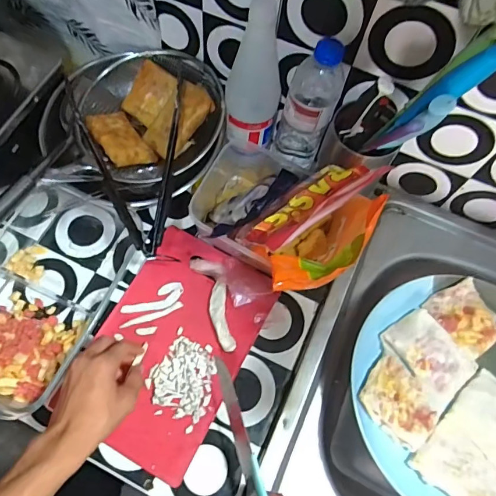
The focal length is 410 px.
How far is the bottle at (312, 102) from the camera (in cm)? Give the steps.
Edges: (335, 38), (288, 160)
Physical size ≈ 16.5 cm
Size in pixels = sqrt((335 - 288)^2 + (160 - 38)^2) = 131 px
Distance = focal length * physical size / size in pixels = 410 * 16.5 / 131 = 51.6 cm
